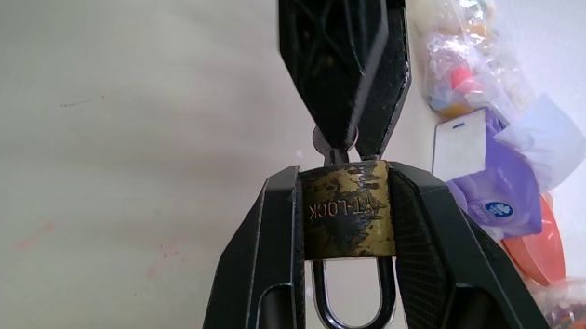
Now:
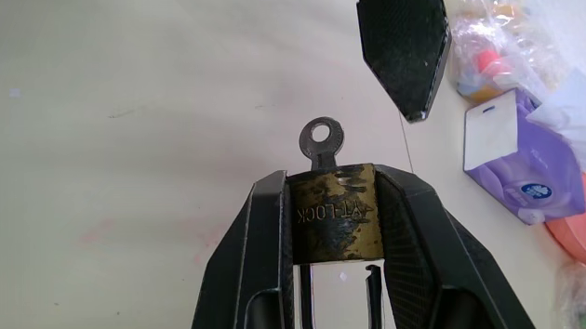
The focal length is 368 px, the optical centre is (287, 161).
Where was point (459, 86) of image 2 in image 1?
[432, 101]
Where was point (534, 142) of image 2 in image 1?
[500, 162]
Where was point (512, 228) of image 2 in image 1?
hidden
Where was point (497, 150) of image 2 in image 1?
[465, 167]
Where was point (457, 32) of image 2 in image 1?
[433, 48]
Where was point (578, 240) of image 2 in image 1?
[532, 258]
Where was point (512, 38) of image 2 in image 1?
[483, 58]
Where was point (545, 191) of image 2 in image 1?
[507, 210]
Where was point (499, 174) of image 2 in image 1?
[466, 190]
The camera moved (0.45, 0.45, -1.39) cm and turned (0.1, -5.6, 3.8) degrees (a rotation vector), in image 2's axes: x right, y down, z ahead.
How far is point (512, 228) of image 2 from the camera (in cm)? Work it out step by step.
Same point in image 1: hidden, so can't triangulate
Depth by eye ≈ 39.1 cm
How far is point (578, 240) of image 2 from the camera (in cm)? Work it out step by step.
Same point in image 1: (532, 258)
Lens distortion: small
With the camera's turn undone = (532, 258) rotated by (-0.1, 5.6, -3.8) degrees = (594, 247)
Shift in x = 594 - 578 = 16 px
Pixels from centre = 594 - 287 = 307 px
Depth = (focal length × move right - pixels from centre × move ahead) / shift = (368 × 0.45 - 307 × (-1.39)) / 16 = (165.6 - (-426.73)) / 16 = 592.33 / 16 = 37.0 cm
